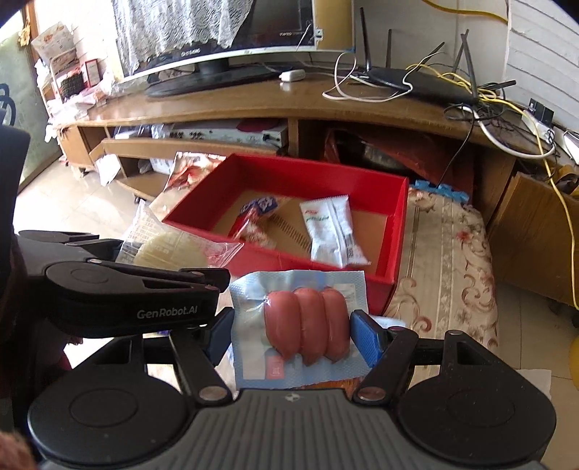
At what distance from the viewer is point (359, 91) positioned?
45.4 centimetres

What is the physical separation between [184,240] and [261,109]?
0.33m

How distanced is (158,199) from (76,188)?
1.27m

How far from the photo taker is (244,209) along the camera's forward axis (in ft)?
1.26

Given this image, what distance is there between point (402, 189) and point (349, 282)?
0.24m

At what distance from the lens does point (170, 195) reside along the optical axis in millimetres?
467

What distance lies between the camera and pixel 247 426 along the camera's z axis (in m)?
0.05

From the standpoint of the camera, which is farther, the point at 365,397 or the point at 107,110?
the point at 107,110

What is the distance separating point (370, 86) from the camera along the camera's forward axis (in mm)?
477

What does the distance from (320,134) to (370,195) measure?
196 mm

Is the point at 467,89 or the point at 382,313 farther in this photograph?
the point at 467,89

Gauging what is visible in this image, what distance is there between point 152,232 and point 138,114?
0.56 metres

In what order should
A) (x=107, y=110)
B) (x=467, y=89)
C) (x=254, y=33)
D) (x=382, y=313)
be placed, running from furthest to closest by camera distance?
1. (x=107, y=110)
2. (x=254, y=33)
3. (x=467, y=89)
4. (x=382, y=313)

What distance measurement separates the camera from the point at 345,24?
1.361 feet

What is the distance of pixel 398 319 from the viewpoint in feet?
0.91

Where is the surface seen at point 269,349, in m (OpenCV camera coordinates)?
(-0.011, 0.047, 0.123)

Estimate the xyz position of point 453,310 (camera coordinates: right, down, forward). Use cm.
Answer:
(19.1, 7.0, 27.5)

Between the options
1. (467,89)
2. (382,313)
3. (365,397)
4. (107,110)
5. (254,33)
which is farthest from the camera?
(107,110)

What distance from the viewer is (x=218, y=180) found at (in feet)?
1.30

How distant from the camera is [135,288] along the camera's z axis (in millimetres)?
96

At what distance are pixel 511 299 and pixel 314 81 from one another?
73.7 centimetres

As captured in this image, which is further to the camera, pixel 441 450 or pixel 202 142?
pixel 202 142

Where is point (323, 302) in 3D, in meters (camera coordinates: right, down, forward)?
(0.016, 0.026, 0.134)
